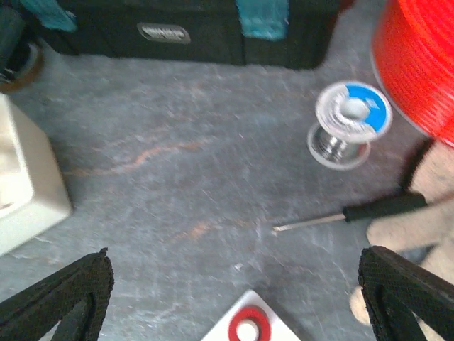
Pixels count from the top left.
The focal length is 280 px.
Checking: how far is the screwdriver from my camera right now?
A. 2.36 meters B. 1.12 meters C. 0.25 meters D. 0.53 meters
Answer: C.
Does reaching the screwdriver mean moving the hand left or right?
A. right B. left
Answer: A.
